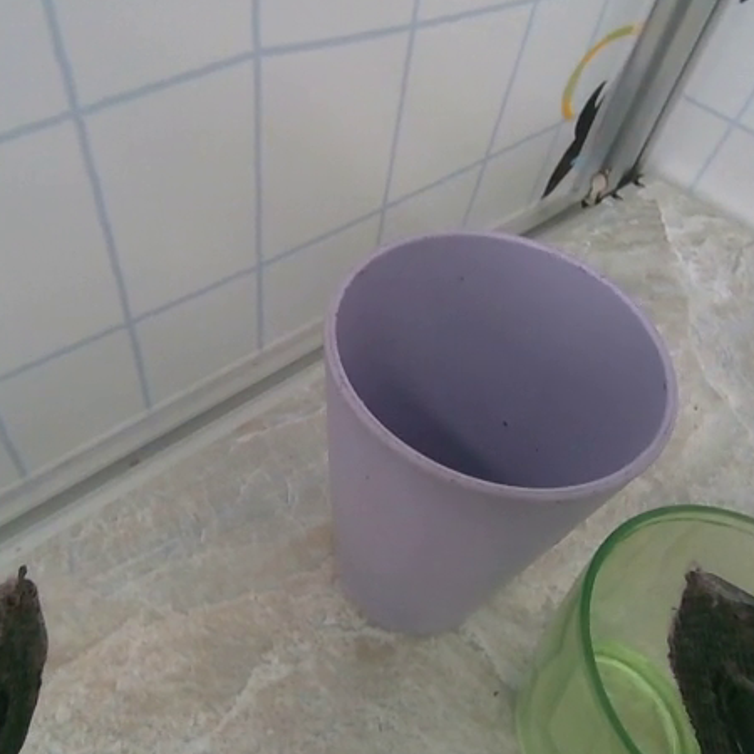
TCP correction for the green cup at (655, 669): 11 cm right and 13 cm down.
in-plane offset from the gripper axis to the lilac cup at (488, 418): 5 cm right and 5 cm down.
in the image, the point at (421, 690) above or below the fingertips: Below.
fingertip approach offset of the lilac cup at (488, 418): 13 cm.
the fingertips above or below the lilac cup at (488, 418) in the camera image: Below.
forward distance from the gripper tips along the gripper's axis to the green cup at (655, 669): 10 cm.
